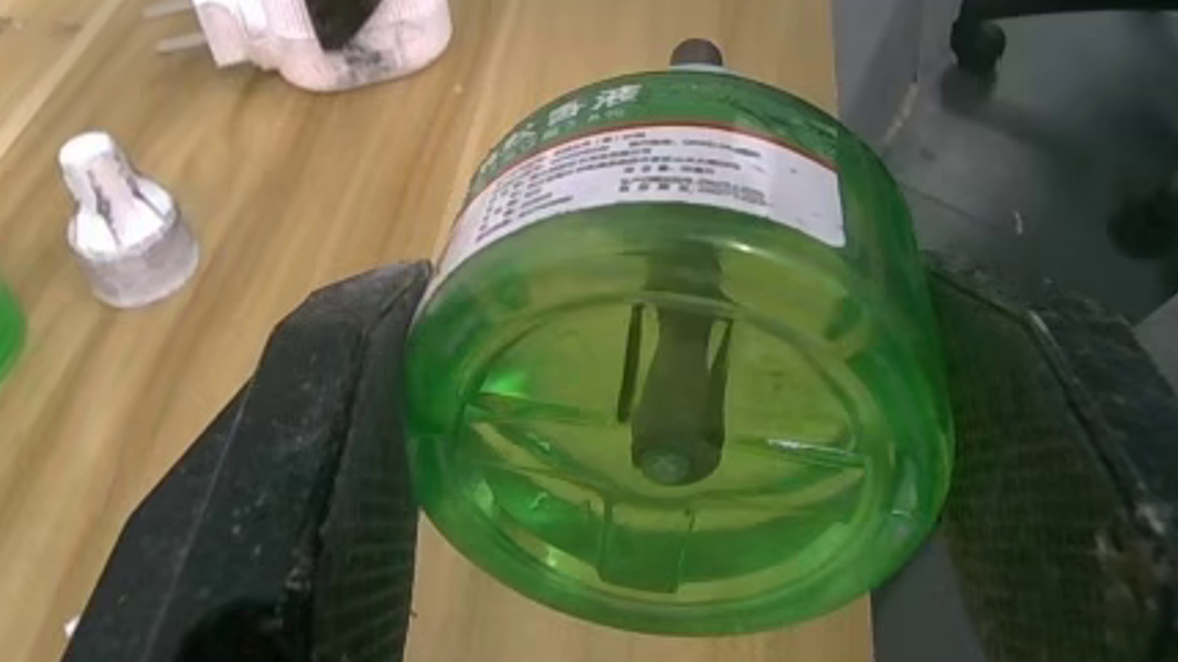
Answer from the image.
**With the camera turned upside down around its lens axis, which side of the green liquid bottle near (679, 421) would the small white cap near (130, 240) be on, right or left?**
Right.

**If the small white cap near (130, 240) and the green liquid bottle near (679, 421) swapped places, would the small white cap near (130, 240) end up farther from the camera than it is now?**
No.

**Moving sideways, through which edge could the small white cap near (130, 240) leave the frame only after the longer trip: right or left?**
Right.

